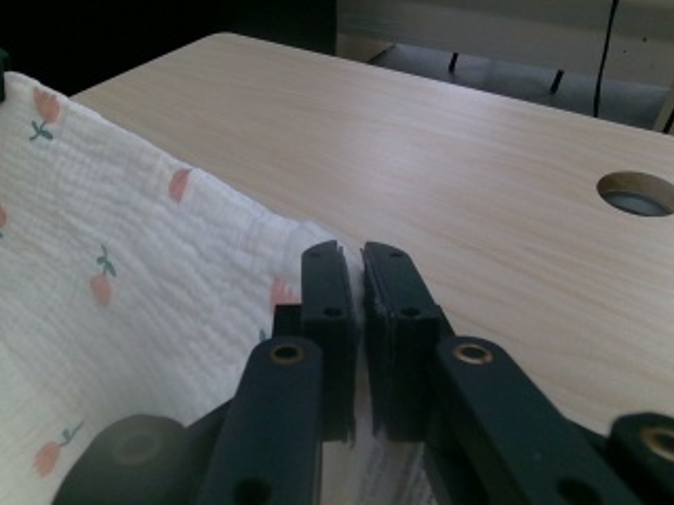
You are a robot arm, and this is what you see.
What's the distance from my viewpoint to the spot at pixel x=9, y=354 (m)?
0.247

Which is nearer in depth, the spot at pixel x=316, y=377 or the spot at pixel x=588, y=272?
spot at pixel x=316, y=377

So which is further, the spot at pixel x=26, y=276 or the spot at pixel x=148, y=179?
spot at pixel x=26, y=276

What's the depth of the spot at pixel x=342, y=125 in this frame (m)?
0.411

how far away is the spot at pixel x=253, y=476 from the camera in this shot
(Unit: m)
0.047

Q: distance between the spot at pixel x=26, y=276 and the spot at pixel x=316, y=377 (m)?
0.244

